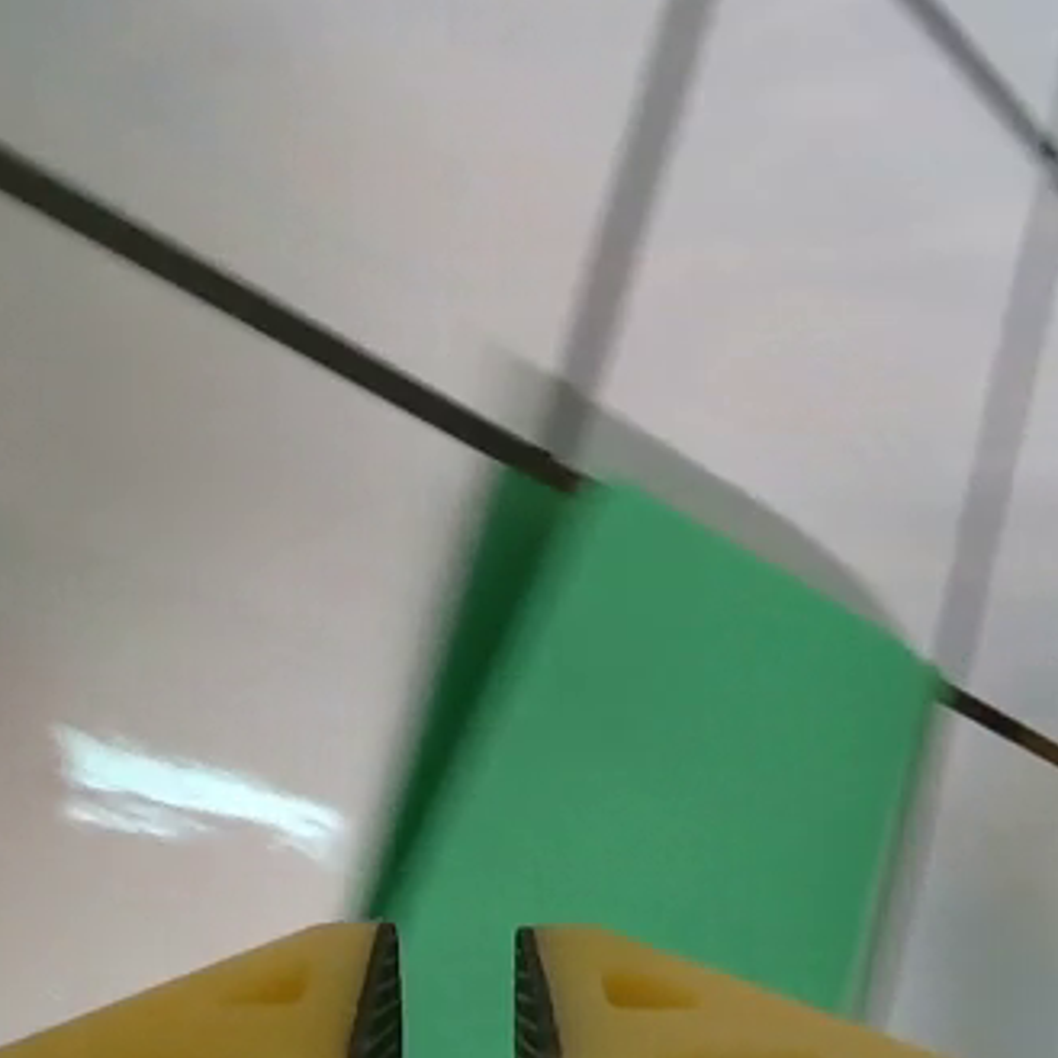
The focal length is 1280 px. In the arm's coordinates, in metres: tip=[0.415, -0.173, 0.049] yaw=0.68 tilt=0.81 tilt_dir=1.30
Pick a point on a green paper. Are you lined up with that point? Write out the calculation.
Green paper: pixel (705, 738)
Where the gripper would land if lowered straight down: (179, 855)
Gap right in the image: about 0.079 m
Gap up in the image: about 0.003 m
Image right, in the arm's axes = (cos(yaw), sin(yaw)) = (cos(0.68), sin(0.68)) = (0.778, 0.629)
Image up, in the arm's axes = (-sin(yaw), cos(yaw)) = (-0.629, 0.778)
Move = gap right * image right + gap up * image up = 0.079 * (0.778, 0.629) + 0.003 * (-0.629, 0.778) = (0.060, 0.052) m
New position = tip + move = (0.415, -0.173) + (0.060, 0.052) = (0.475, -0.121) m
Distance to move = sqrt(0.060^2 + 0.052^2) = 0.079 m
Lined up (within 0.02 m)? 0.079 >= 0.02, so no
